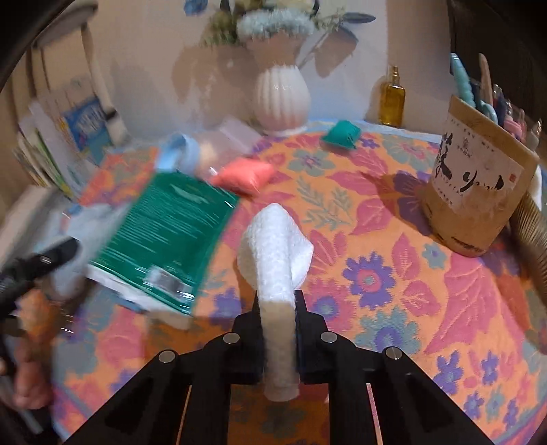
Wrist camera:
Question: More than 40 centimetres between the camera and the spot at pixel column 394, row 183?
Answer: no

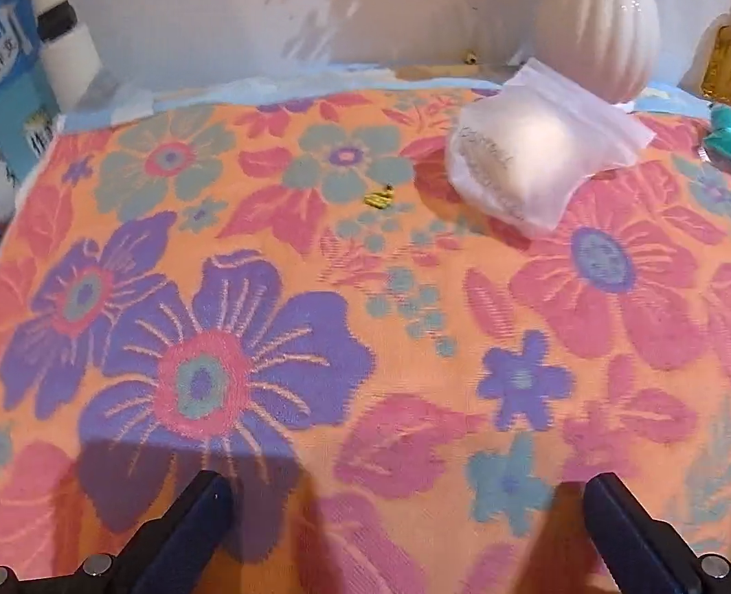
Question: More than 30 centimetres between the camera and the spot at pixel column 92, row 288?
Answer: no

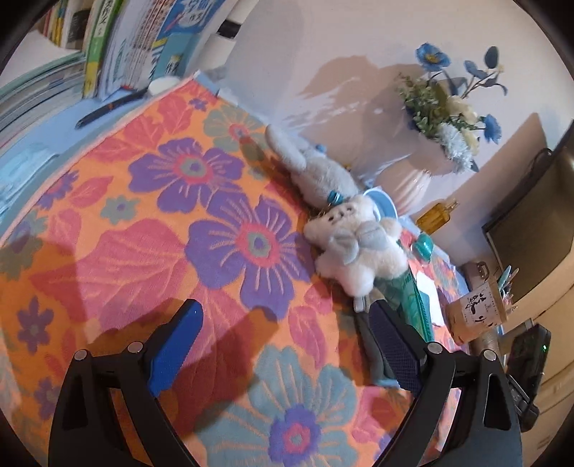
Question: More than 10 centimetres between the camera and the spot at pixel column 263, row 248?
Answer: yes

